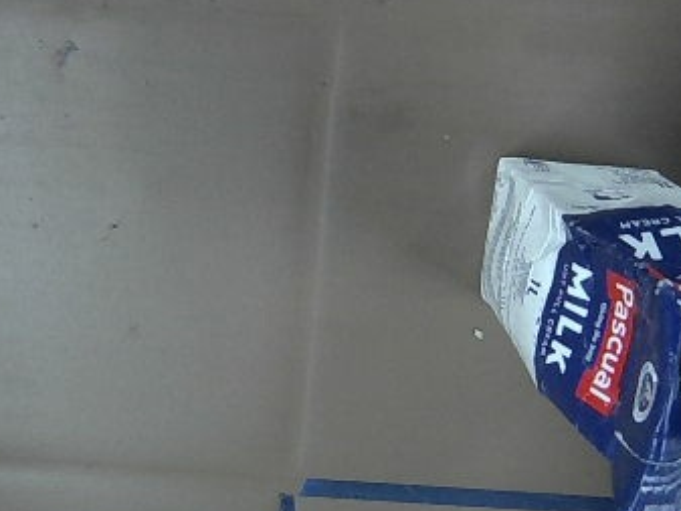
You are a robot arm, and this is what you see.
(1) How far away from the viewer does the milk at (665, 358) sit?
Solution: Depth: 26.3 cm.
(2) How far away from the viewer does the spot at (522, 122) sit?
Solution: Depth: 42.8 cm.
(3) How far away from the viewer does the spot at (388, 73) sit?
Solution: Depth: 41.9 cm.
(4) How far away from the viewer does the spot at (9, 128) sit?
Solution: Depth: 41.6 cm.
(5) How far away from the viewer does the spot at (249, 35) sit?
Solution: Depth: 41.0 cm.
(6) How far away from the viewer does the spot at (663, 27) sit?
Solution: Depth: 42.0 cm.
